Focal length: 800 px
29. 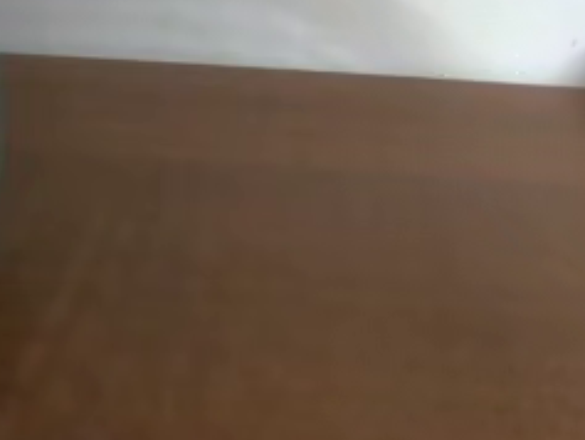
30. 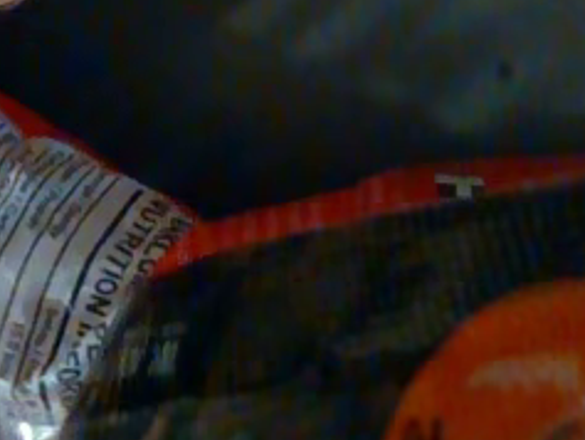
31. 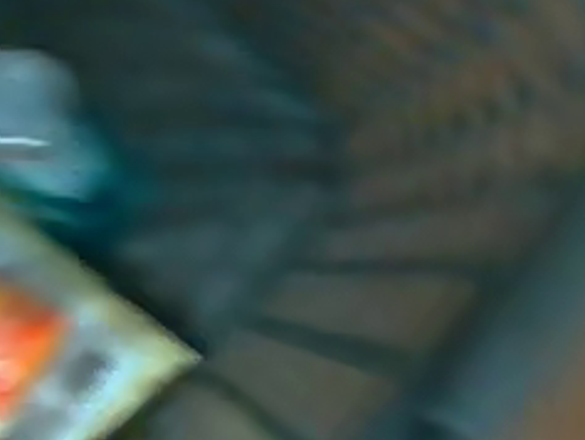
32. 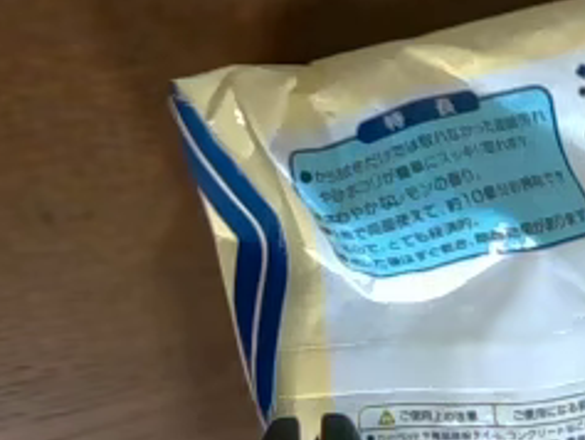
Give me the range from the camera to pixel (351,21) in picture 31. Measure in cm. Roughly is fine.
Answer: ~35cm
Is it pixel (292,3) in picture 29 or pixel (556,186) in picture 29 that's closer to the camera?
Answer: pixel (556,186) in picture 29
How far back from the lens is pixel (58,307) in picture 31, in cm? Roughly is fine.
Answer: ~37cm
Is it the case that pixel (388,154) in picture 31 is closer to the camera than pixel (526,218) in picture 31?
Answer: no
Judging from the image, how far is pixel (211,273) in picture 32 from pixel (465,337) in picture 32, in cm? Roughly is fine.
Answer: ~7cm
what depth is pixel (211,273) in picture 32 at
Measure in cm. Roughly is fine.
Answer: ~20cm
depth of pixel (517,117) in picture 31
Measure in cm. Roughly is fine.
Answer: ~27cm
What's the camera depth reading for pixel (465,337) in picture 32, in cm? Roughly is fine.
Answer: ~17cm
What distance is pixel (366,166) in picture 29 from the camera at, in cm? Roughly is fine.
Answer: ~50cm
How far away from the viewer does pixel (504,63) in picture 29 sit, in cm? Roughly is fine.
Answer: ~61cm
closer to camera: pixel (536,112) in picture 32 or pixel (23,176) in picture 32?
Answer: pixel (536,112) in picture 32
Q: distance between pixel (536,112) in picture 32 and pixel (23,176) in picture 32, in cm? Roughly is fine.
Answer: ~12cm
